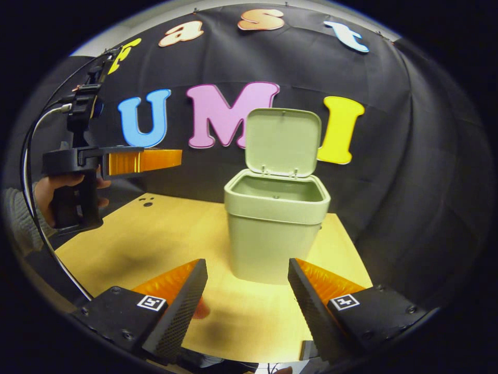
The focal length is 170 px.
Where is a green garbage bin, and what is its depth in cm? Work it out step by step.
Pixel: (287, 229)
Edge pixels: (224, 196), (329, 196)
Size in the image = 329 - 224 = 105 px
Physical size ~ 19.7 cm
Depth = focal length * physical size / size in the image = 170 * 19.7 / 105 = 31.9 cm
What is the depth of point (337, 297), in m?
0.064
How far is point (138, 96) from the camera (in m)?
0.499
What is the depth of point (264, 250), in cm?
32.8
